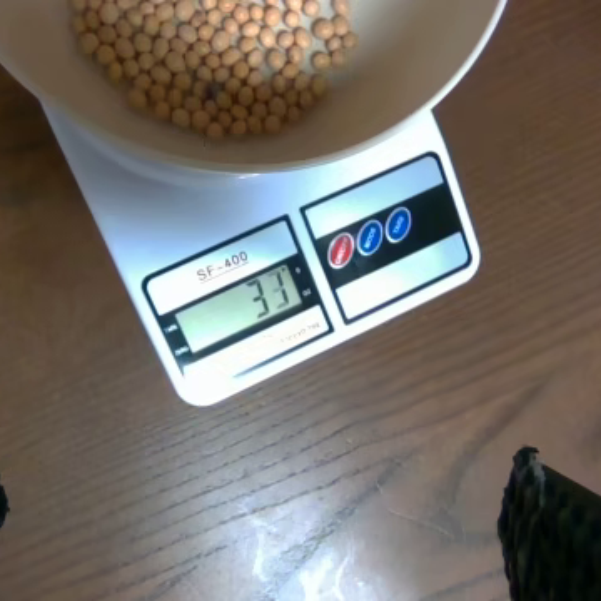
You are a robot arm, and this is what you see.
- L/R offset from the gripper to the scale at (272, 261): 0.8 centimeters right.
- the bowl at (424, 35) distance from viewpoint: 18.0 centimeters.
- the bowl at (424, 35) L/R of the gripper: Right.
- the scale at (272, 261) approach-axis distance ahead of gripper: 14.5 centimeters.
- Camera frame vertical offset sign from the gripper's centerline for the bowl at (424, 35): Up.
